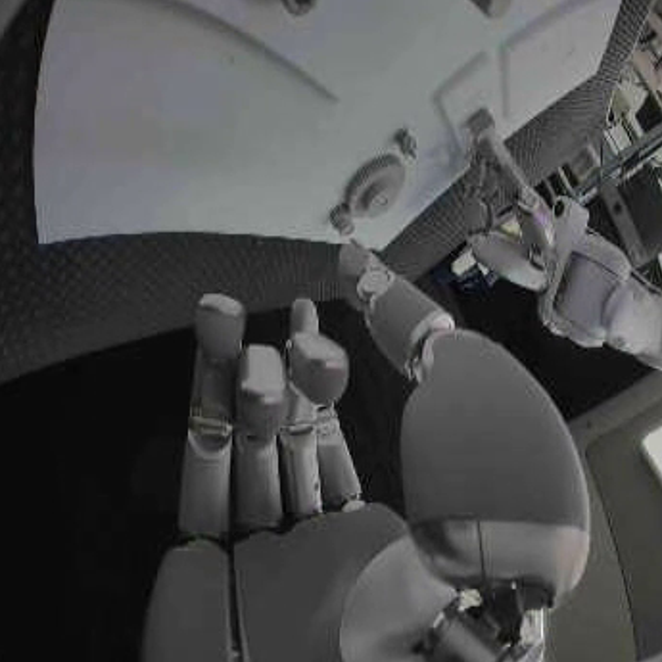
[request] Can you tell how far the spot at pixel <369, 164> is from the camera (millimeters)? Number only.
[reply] 201
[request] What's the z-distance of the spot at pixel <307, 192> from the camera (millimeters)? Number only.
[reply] 199
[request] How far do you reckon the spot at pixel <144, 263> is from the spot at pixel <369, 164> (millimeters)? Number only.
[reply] 184
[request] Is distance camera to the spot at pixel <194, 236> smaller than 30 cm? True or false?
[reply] true
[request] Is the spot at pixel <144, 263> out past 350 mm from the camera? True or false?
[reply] false
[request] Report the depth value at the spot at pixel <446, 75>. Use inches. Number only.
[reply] 5.6
